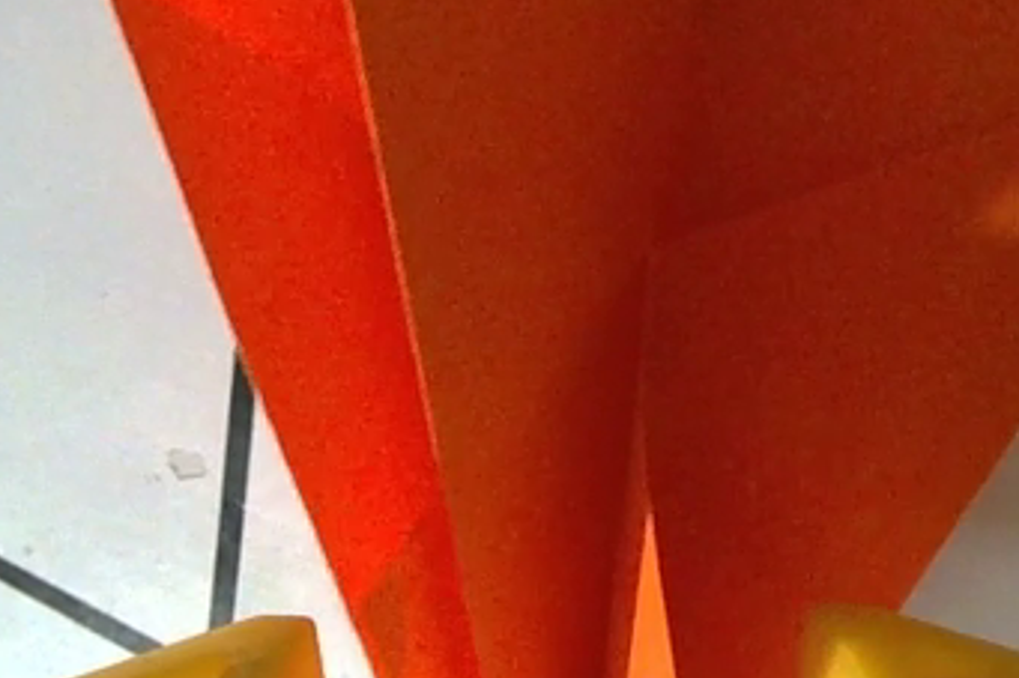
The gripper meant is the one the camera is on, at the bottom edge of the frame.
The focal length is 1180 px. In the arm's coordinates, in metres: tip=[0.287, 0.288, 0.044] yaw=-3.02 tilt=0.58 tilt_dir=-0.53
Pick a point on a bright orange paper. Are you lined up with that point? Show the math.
Bright orange paper: pixel (679, 359)
Spot straight below the gripper: (699, 536)
Error right in the picture ≈ 0.007 m
Error up in the picture ≈ 0.024 m
Picture right, in the arm's axes = (cos(yaw), sin(yaw)) = (cos(-3.02), sin(-3.02)) = (-0.993, -0.121)
Picture up, in the arm's axes = (-sin(yaw), cos(yaw)) = (0.121, -0.993)
Move = error right * picture right + error up * picture up = 0.007 * (-0.993, -0.121) + 0.024 * (0.121, -0.993) = (-0.004, -0.025) m
Goal = tip + move = (0.287, 0.288) + (-0.004, -0.025) = (0.283, 0.263) m
Length of the move = sqrt((-0.004)^2 + (-0.025)^2) = 0.025 m
Lined up (within 0.02 m)? 0.025 >= 0.02, so no
